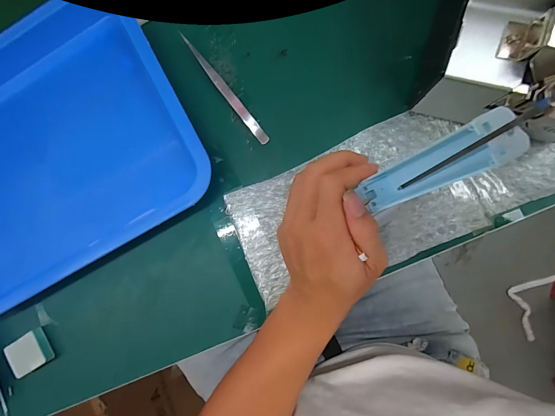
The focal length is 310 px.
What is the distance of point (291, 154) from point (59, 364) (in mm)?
336

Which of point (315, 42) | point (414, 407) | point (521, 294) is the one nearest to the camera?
point (414, 407)

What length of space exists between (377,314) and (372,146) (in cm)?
25.1

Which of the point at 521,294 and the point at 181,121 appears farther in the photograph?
the point at 521,294

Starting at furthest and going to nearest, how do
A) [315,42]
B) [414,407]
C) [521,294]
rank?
[521,294]
[315,42]
[414,407]

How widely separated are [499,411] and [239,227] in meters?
0.26

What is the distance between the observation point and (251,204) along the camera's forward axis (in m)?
0.31

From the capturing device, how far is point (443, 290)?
0.47m

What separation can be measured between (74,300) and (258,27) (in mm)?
354

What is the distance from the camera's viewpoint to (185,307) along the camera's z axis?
321 millimetres

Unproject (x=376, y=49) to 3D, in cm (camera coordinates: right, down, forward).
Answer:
(9.2, -15.0, 30.1)

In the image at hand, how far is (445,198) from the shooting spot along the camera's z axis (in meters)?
0.30

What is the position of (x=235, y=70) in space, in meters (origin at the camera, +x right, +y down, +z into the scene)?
(-0.045, -0.145, 0.323)

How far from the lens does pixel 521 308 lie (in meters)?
0.97

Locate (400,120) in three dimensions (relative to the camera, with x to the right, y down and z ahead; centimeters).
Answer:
(11.4, -8.3, 30.5)

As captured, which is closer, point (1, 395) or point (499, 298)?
point (1, 395)

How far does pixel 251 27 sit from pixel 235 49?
1.06 inches

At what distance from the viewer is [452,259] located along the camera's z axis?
1.04m

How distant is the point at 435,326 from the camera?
0.43 metres

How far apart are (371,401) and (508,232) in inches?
34.29

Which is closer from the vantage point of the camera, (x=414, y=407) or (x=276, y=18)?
(x=414, y=407)

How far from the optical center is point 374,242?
0.748 ft

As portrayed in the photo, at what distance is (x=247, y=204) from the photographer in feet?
1.03
